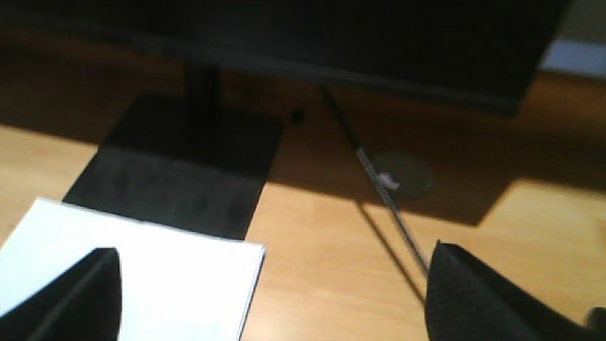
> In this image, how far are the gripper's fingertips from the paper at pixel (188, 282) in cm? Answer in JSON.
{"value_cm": 32.0}
